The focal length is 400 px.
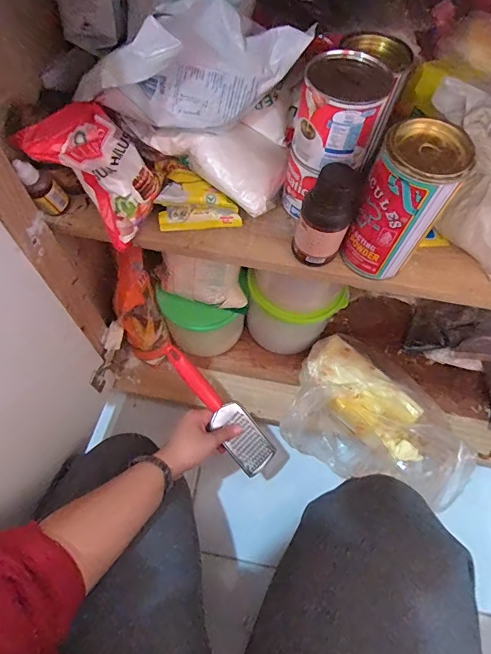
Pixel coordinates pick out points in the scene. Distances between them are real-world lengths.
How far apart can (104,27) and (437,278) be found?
1.406ft

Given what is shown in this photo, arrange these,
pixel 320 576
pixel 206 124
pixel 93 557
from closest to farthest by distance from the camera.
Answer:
pixel 206 124, pixel 93 557, pixel 320 576

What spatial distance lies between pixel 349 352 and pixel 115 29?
56.2cm

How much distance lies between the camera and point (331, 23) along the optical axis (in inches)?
18.12

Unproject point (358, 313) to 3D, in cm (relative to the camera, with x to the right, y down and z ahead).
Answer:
(23.0, -3.1, 83.3)

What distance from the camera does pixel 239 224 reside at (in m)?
0.446

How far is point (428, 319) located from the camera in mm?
787

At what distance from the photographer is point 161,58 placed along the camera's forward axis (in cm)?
28.6

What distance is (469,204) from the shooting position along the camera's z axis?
0.404 m

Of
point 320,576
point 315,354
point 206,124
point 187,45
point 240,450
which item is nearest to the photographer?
point 187,45

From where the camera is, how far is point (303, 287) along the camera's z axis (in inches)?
24.25

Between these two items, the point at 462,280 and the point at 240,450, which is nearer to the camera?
the point at 462,280

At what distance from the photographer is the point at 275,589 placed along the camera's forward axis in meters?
0.481

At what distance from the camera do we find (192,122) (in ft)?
1.221

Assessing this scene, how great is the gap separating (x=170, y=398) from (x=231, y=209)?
0.415 m

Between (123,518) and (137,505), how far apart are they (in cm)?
2.0

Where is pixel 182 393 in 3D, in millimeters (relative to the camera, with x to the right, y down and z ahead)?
(-115, 117, 742)

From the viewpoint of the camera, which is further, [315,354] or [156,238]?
[315,354]

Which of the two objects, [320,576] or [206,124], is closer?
[206,124]

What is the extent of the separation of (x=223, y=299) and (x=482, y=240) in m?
0.354

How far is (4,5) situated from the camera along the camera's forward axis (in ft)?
1.055

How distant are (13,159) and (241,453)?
478 millimetres

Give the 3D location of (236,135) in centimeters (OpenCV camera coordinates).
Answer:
(-1.0, -20.5, 41.5)
